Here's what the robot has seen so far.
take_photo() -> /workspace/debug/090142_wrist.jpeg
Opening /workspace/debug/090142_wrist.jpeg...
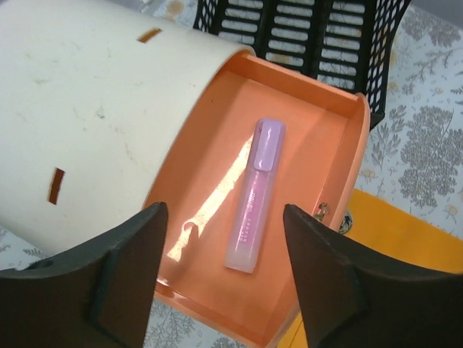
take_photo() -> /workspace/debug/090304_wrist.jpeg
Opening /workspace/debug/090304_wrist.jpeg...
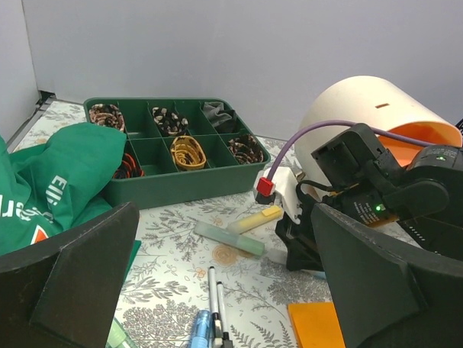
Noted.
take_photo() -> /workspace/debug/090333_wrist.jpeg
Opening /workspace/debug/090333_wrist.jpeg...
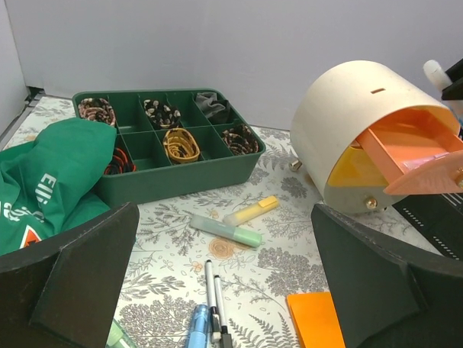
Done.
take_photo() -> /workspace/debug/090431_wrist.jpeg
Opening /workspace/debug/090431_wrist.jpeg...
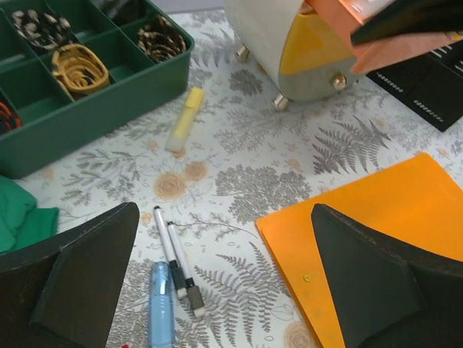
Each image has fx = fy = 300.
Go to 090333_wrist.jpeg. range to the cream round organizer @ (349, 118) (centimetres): 46.7
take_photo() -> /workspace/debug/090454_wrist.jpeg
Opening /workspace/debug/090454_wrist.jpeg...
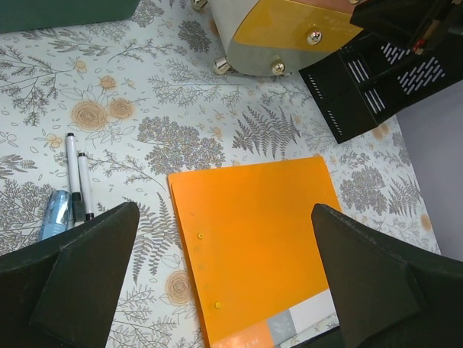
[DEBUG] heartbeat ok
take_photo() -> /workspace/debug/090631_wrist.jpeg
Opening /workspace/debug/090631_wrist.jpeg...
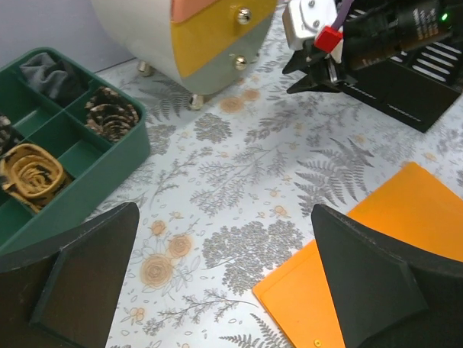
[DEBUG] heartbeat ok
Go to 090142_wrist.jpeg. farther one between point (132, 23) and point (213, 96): point (213, 96)
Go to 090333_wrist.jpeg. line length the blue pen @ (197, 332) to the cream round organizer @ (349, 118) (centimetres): 37.4
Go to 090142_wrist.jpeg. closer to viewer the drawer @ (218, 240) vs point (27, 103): point (27, 103)
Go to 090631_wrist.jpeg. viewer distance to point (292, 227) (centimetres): 39.9
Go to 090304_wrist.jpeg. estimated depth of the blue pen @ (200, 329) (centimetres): 37.0
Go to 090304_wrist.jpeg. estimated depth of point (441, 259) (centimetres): 8.0
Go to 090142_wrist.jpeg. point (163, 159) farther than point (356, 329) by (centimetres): 9.4
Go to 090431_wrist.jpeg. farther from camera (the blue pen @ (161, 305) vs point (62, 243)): blue pen @ (161, 305)
